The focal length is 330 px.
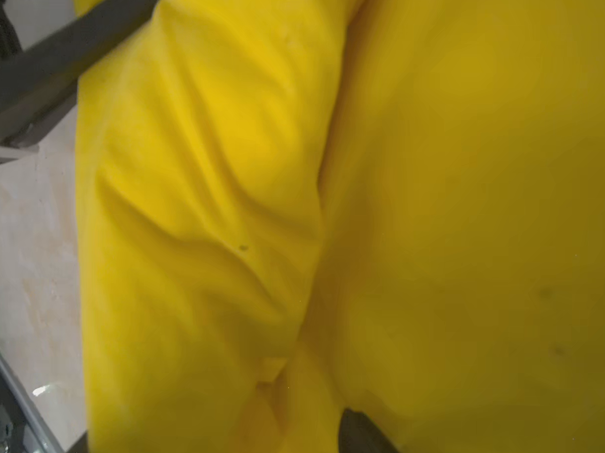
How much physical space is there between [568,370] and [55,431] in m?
0.318

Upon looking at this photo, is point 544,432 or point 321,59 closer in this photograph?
point 321,59

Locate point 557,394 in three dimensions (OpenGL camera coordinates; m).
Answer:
(0.057, -0.036, -0.092)

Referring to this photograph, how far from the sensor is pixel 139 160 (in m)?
0.069

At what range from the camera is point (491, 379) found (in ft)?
0.314

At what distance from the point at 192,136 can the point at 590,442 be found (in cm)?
11.0

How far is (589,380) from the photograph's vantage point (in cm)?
9.0

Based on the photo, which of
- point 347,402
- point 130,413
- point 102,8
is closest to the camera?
point 130,413

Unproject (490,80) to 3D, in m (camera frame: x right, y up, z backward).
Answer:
(0.041, 0.031, -0.086)

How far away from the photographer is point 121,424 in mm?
65

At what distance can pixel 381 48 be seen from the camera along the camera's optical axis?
3.49 inches

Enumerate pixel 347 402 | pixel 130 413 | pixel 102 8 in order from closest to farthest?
pixel 130 413
pixel 102 8
pixel 347 402

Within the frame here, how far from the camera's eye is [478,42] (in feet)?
0.281

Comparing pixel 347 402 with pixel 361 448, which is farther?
pixel 347 402

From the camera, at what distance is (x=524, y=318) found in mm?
93

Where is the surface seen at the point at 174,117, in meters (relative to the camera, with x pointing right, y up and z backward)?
(-0.029, 0.023, -0.070)

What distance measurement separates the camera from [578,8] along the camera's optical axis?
8.0cm

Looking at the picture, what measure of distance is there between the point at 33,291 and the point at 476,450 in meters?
0.292

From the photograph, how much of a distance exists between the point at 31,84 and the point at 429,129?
0.367 feet

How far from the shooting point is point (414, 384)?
0.330 feet

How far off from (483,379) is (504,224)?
3.7cm

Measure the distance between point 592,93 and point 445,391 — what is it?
72 millimetres

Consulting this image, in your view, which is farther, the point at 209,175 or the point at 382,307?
the point at 382,307
